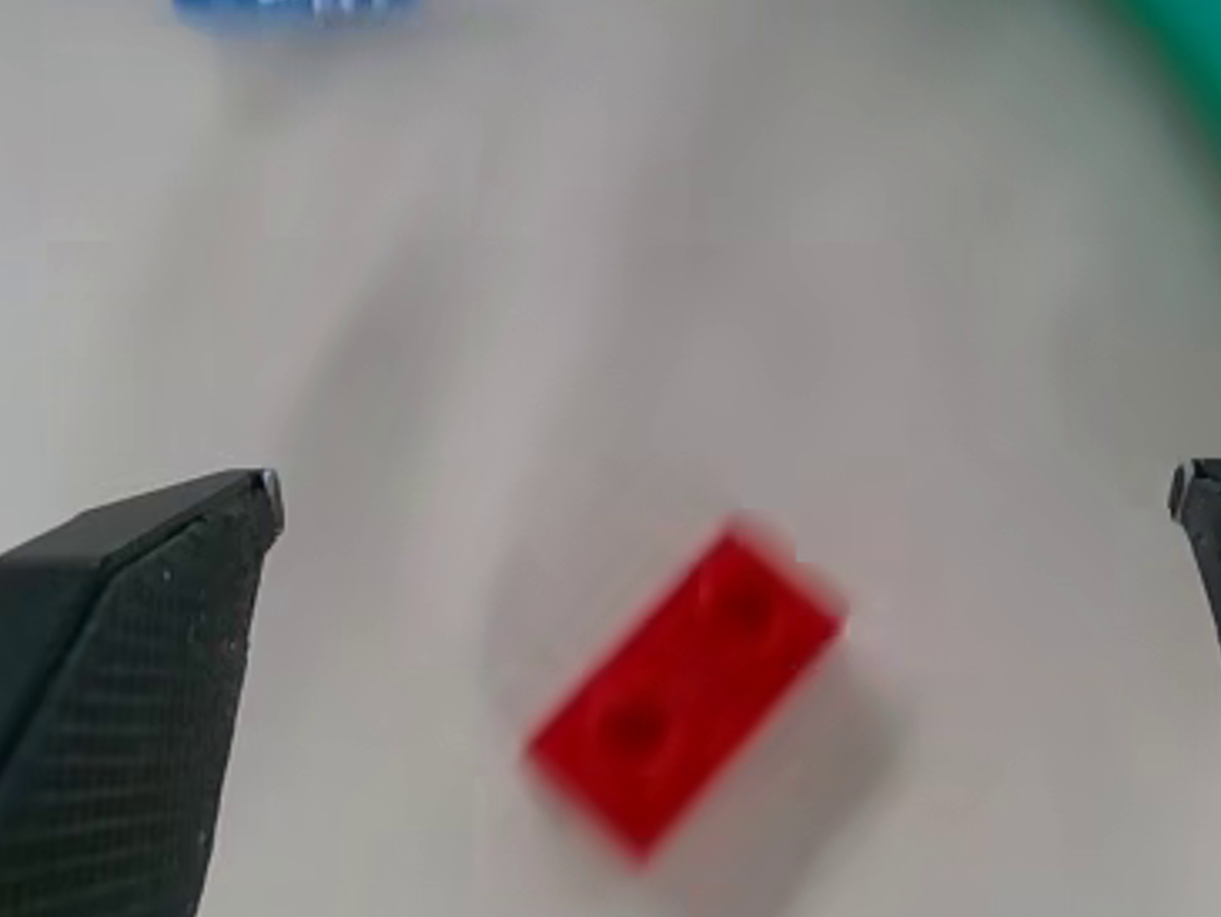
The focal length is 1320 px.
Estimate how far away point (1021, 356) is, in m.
0.156
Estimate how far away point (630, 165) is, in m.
0.172
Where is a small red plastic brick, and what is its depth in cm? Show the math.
Pixel: (694, 684)
Endpoints: (583, 804), (790, 572)
Size in the image = √((790 - 583)² + (804 - 572)²) = 311 px
Actual size ≈ 3.2 cm
Distance = focal length · actual size / size in the image = 1320 · 3.2 / 311 = 13.6 cm
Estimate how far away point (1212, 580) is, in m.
0.100
